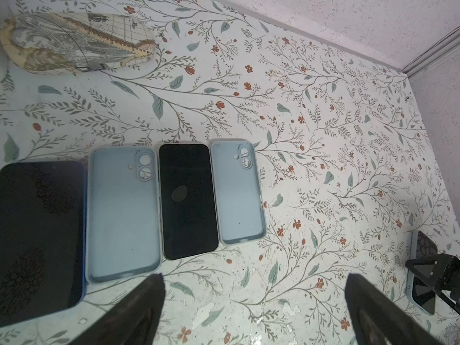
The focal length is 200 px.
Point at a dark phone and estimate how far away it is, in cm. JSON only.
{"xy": [189, 215], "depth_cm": 26.4}
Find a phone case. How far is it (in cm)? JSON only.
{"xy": [123, 235], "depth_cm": 23.4}
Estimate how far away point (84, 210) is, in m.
0.222
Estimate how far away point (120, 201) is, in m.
0.241
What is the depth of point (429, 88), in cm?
66.9
